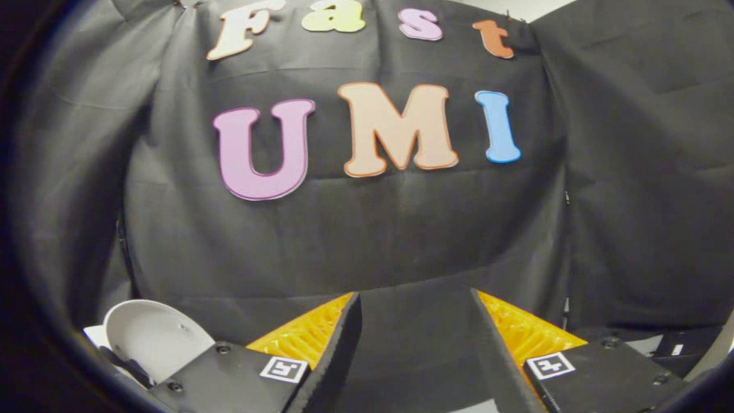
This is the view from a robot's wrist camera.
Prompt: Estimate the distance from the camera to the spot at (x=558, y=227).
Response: 72.4 centimeters

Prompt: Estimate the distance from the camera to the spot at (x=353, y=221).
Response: 67.1 centimeters

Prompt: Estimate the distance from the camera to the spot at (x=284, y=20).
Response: 67.2 centimeters

